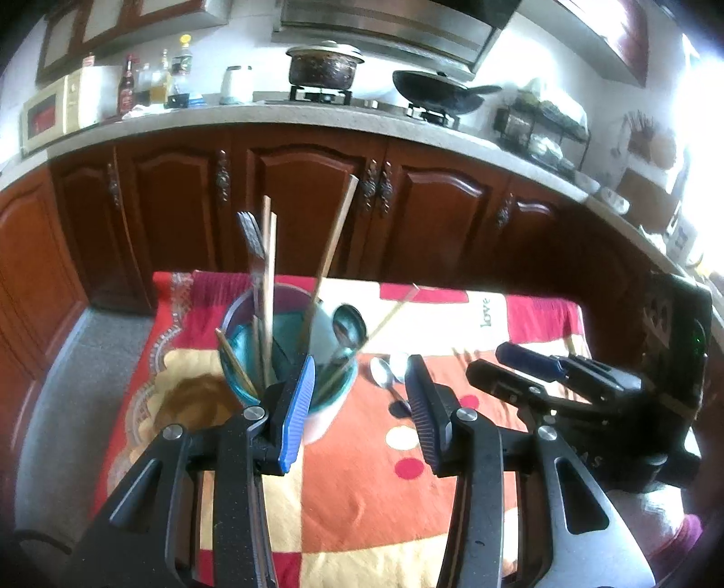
**Of the spoon at (383, 373) and the spot at pixel (557, 201), which one is farther from the camera? Not visible? Then just say 'null'.**
The more distant is the spot at pixel (557, 201).

